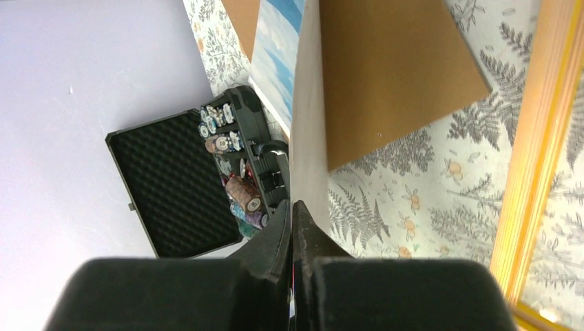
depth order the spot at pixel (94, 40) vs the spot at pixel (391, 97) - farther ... the spot at pixel (94, 40)
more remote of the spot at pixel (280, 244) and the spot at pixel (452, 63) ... the spot at pixel (452, 63)
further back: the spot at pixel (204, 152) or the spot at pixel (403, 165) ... the spot at pixel (204, 152)
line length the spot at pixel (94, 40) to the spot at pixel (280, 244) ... 0.747 m
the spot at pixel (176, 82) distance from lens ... 0.721 m
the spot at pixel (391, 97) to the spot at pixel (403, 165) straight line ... 0.071 m
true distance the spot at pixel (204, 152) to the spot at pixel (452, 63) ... 0.571 m
